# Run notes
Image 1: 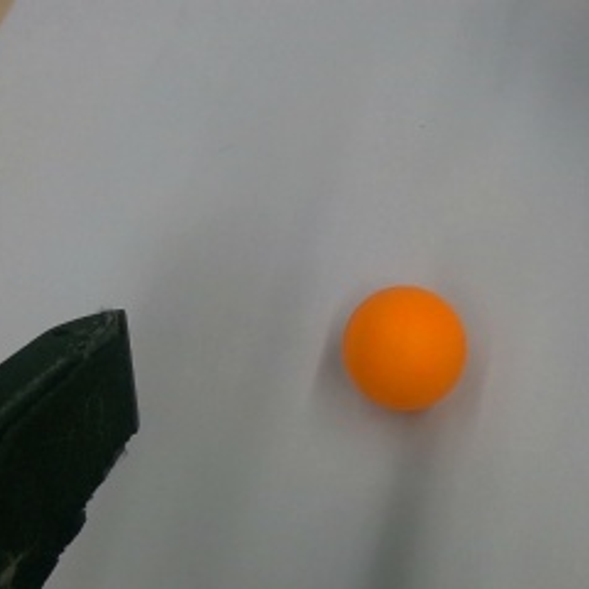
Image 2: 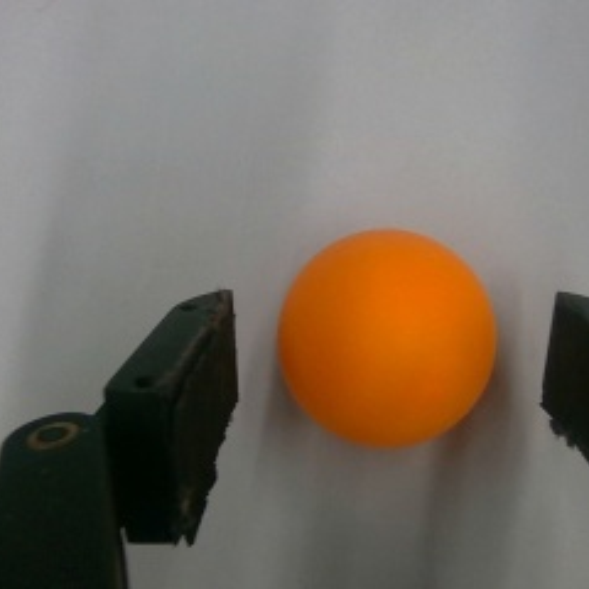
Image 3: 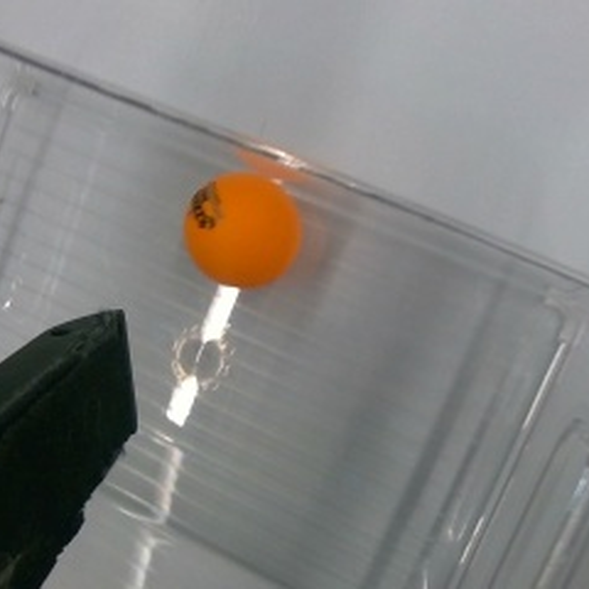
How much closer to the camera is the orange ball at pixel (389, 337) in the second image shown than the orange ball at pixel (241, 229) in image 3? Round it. 9 centimetres
